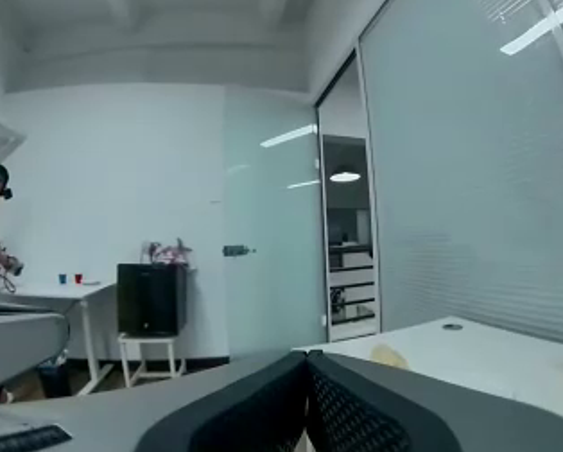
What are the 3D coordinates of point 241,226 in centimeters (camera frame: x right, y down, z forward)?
(-31.2, 0.8, 208.4)

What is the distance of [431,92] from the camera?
3.175ft

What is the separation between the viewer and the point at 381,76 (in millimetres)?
1323

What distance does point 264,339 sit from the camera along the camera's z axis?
2.061m

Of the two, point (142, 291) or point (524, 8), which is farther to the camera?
point (142, 291)

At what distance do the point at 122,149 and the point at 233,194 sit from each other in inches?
40.61

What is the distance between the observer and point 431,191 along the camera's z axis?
3.360 feet

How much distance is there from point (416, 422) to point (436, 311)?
1.166m

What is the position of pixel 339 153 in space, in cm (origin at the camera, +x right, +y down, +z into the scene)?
(56.2, -70.9, 252.5)

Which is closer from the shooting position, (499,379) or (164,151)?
(499,379)

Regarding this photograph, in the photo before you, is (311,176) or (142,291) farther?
(311,176)

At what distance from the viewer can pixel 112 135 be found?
6.755 feet

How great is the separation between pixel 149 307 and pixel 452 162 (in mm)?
1909

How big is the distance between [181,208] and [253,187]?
1.979ft

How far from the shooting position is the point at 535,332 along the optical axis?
572mm

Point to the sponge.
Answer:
[393, 357]

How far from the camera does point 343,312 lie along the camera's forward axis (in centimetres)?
265.8

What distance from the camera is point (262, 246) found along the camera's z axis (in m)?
2.119
